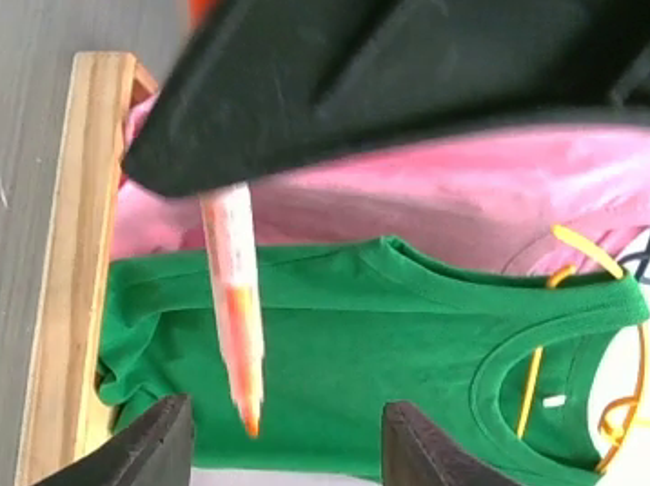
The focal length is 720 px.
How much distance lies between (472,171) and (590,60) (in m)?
0.448

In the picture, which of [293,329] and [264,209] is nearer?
[293,329]

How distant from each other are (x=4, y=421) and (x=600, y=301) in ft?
1.496

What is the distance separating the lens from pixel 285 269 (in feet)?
1.863

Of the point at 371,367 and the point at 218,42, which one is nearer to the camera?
the point at 218,42

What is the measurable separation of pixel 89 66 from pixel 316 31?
0.546 m

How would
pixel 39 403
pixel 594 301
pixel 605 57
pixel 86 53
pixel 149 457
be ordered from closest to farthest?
pixel 149 457, pixel 605 57, pixel 594 301, pixel 39 403, pixel 86 53

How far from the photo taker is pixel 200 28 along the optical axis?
0.390 feet

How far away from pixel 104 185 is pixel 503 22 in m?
0.513

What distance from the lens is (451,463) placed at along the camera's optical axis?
0.099m

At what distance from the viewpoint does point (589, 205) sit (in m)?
0.571

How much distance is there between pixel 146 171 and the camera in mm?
130

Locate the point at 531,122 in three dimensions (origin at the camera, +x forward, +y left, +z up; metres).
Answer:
(0.126, -0.035, 0.020)

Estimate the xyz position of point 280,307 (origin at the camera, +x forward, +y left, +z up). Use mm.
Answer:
(602, 38, -55)

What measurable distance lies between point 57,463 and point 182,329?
16.8 centimetres

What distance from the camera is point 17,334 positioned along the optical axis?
0.548 meters

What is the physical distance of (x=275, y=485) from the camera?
0.780 metres

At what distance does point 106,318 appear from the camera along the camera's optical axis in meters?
0.611

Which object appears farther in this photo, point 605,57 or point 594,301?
point 594,301

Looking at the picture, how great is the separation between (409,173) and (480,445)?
0.256 m

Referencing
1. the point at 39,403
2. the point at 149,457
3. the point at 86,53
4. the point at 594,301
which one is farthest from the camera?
the point at 86,53

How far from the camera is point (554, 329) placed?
0.542m

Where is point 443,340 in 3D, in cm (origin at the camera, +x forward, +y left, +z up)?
(57.3, -9.5, -7.9)
